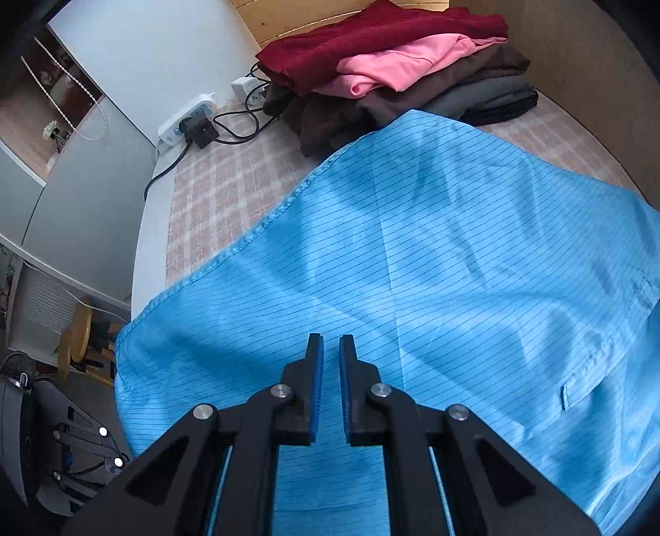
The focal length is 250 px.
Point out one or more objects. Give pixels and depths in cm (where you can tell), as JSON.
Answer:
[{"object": "pink-and-white checked cloth", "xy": [215, 194], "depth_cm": 24.6}, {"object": "tabletop", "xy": [153, 231]}]

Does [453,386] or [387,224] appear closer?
[453,386]

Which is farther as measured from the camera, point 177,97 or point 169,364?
point 177,97

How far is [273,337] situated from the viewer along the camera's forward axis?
12.8 cm

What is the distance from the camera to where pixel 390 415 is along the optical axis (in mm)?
62

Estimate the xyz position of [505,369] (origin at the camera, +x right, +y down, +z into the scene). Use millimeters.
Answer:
(84, 46, 95)

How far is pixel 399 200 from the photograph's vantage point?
0.14m

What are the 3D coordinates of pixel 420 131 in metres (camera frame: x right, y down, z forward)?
(0.057, -0.090, 0.136)

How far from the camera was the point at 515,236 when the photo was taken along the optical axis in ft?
0.41

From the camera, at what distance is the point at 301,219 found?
156 mm

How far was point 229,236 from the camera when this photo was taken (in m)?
0.21

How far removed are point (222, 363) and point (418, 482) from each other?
0.418 feet

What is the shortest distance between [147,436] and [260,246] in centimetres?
17.2

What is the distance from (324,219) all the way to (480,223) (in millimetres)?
96

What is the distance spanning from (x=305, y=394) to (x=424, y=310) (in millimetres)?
72

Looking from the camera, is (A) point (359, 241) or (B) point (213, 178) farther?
(B) point (213, 178)

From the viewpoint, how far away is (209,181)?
262 mm

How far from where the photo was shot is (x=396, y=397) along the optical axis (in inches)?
2.73
